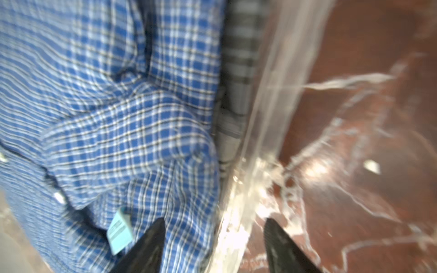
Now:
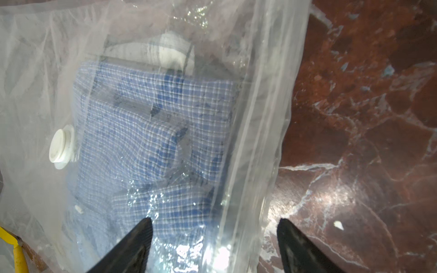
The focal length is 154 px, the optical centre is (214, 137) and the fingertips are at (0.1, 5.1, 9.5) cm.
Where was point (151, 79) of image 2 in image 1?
out of view
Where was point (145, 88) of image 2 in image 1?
out of view
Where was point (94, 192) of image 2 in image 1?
[16, 127]
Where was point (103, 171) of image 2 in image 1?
[21, 89]
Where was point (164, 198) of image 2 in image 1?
[116, 122]
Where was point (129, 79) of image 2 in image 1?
out of view
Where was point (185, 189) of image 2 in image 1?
[150, 101]
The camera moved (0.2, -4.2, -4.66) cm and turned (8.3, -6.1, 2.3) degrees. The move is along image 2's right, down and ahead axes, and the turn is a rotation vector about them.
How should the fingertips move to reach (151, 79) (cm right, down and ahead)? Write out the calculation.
Same point in image 1: out of view, so can't triangulate
Estimated depth ≈ 12.6 cm
Right of the camera ≈ -5.2 cm
Down from the camera ≈ -4.4 cm
From the fingertips = (right, down, depth) − fingertips = (-5.2, -4.4, 12.6) − (0.1, 5.1, 9.5) = (-5.3, -9.5, 3.1) cm
Between the fingers? no
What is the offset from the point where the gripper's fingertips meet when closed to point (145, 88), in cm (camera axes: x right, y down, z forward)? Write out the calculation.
Same point in image 1: out of view, so can't triangulate
Estimated depth ≈ 12.9 cm
Right of the camera ≈ -5.8 cm
Down from the camera ≈ -3.8 cm
From the fingertips = (right, down, depth) − fingertips = (-5.8, -3.8, 12.9) − (0.1, 5.1, 9.5) = (-5.9, -8.9, 3.4) cm
Between the fingers? no
